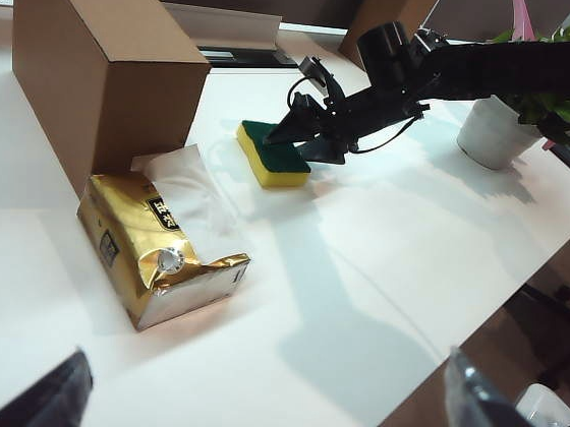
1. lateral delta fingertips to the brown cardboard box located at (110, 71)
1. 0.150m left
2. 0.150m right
1
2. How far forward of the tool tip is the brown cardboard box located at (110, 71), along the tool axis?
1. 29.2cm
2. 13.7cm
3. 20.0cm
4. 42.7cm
1
